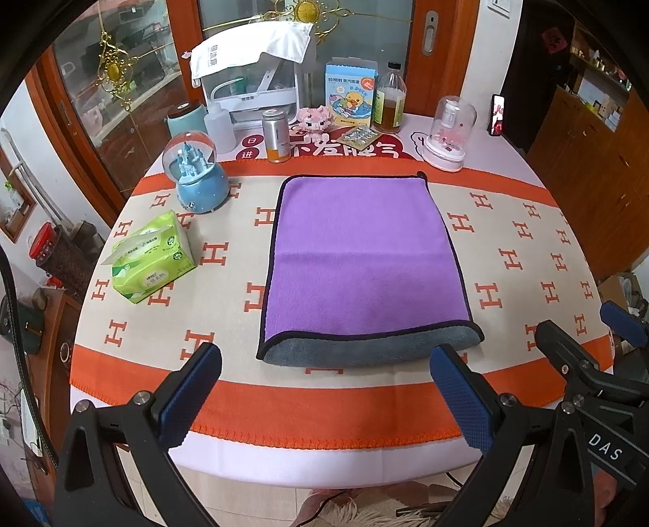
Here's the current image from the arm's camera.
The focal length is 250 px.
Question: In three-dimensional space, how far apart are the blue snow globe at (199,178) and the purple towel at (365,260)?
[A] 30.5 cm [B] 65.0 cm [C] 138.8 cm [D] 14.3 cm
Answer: A

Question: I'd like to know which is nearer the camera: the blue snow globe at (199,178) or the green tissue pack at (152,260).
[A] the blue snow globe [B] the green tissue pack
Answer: B

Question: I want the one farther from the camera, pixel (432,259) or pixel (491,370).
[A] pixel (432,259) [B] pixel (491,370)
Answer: A

